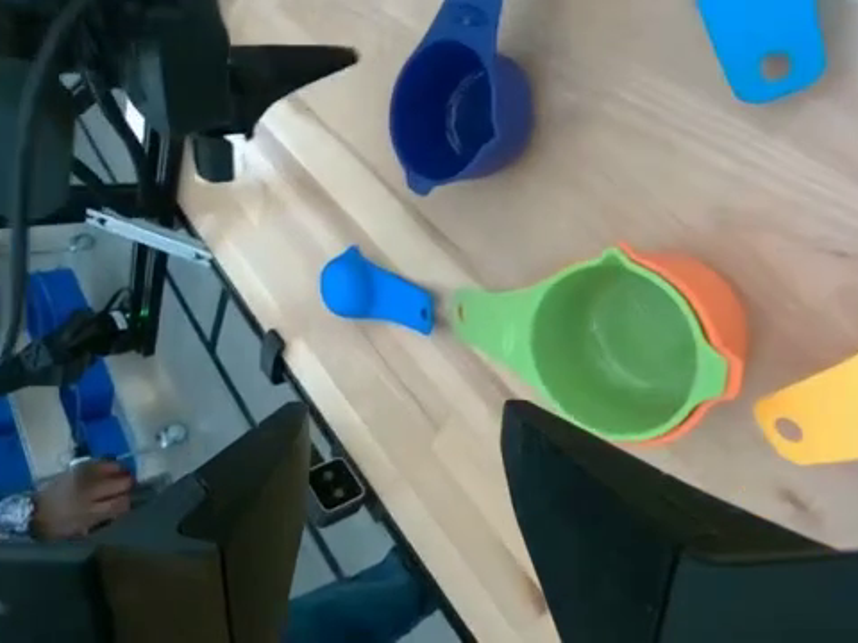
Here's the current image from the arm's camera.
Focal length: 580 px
Q1. left or right for the orange cup near (719, 322)
A1. right

Q2. Guess how far the green cup near (610, 349) is from the lens. Give it in m. Roughly is fine.
A2. 0.29 metres

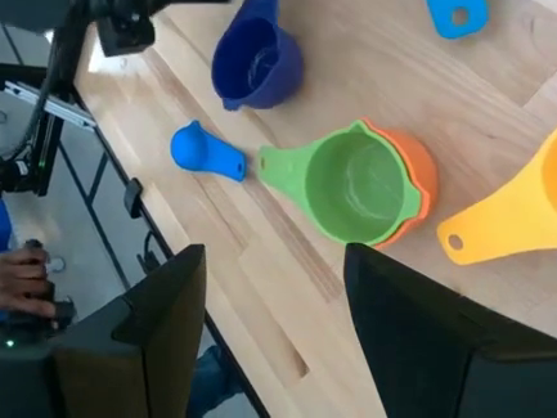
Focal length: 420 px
Q3. left or right for the orange cup near (421, 196)
A3. right

Q4. Guess how far the orange cup near (421, 196) is from the lens. Give it in m. Roughly is fine.
A4. 0.24 metres

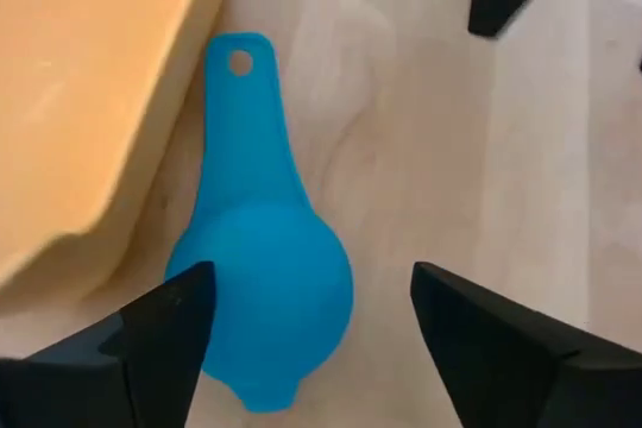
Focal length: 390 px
Q5. left or right for the light blue cup near (262, 279)
A5. left

Q6. Guess how far the basket near (19, 143) is from the lens. Give it in m. Roughly is fine.
A6. 0.14 metres

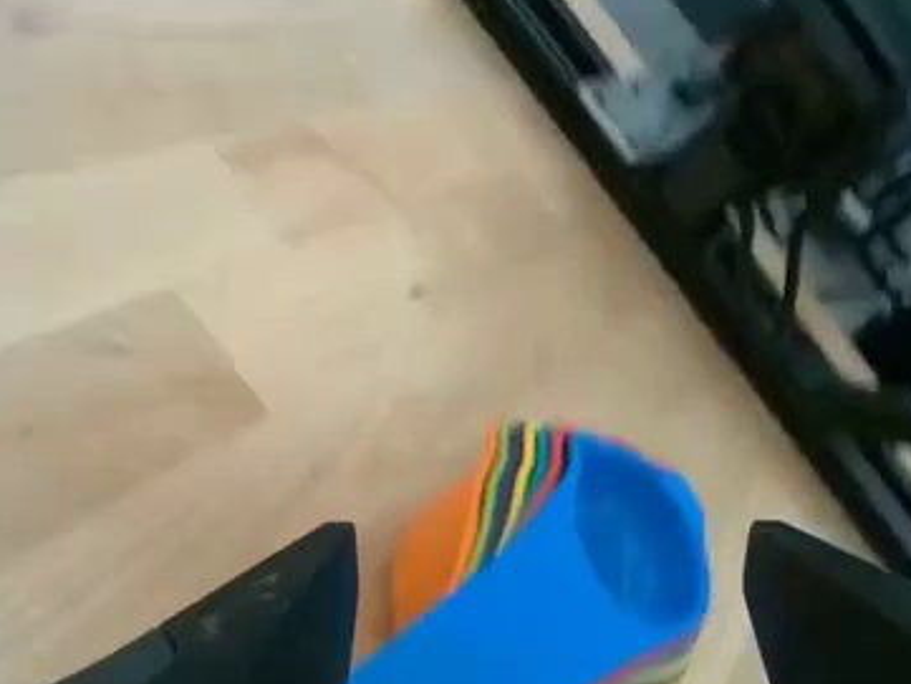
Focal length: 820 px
Q7. Guess how far the blue cup near (566, 601) is from the lens. Give it in m. Roughly is fine.
A7. 0.19 metres

